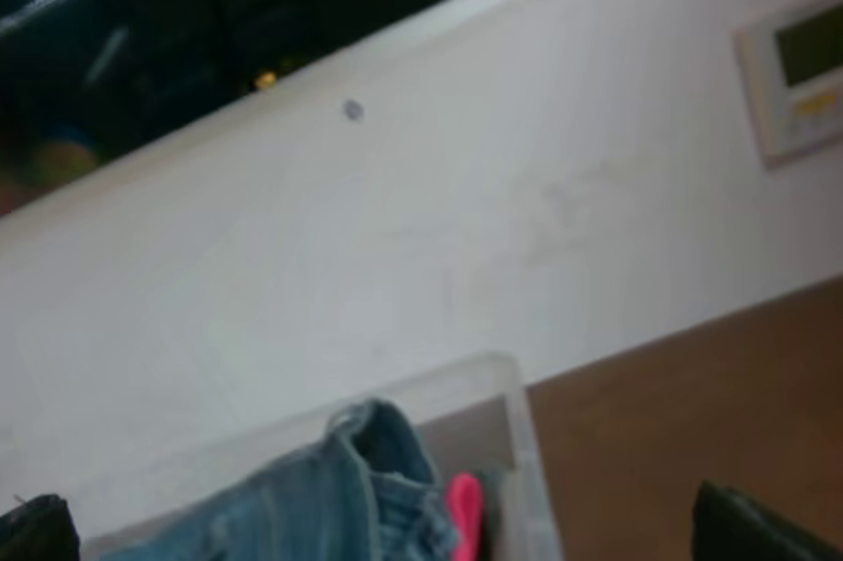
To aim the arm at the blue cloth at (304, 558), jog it 31 mm to the left and 190 mm down.
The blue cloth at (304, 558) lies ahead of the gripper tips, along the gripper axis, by 168 mm.
